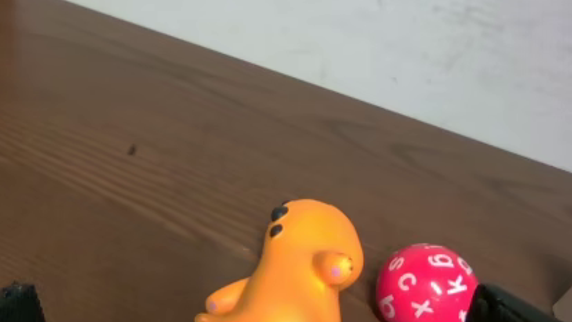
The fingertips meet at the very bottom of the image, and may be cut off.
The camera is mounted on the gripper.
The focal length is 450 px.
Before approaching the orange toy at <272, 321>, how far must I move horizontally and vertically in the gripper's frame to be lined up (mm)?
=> You'd move 13 mm right and 101 mm down.
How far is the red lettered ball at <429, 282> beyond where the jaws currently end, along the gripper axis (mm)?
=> Around 146 mm to go.
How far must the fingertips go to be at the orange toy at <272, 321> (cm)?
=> It's 13.7 cm.
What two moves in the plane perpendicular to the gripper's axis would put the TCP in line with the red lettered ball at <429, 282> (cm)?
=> You'd move 11.5 cm right and 12.7 cm down.
